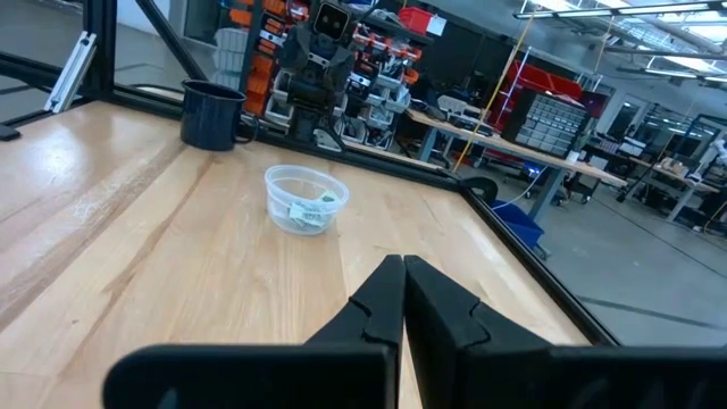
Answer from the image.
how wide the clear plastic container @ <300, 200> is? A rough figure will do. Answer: 95 mm
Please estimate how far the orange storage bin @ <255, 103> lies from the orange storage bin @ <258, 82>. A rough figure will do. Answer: 153 mm
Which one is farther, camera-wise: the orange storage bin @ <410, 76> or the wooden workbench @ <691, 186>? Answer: the wooden workbench
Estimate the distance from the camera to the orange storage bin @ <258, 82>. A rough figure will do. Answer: 2557 mm
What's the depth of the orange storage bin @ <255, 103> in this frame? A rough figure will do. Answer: 2619 mm
